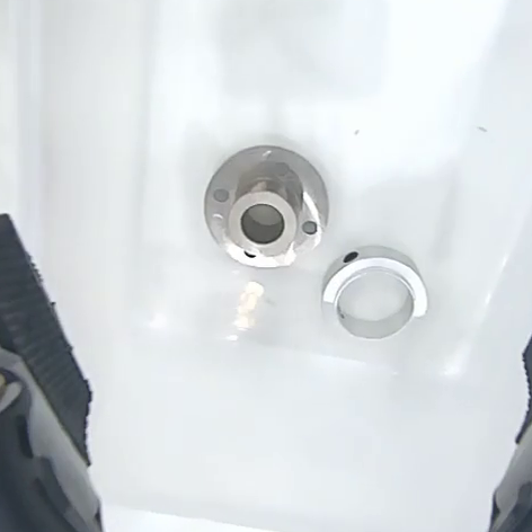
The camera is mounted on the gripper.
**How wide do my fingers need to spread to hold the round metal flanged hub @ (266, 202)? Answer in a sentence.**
The width of the round metal flanged hub @ (266, 202) is 2.2 inches.

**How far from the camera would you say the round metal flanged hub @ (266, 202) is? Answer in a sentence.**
The distance between the lens and the round metal flanged hub @ (266, 202) is 8.8 inches.

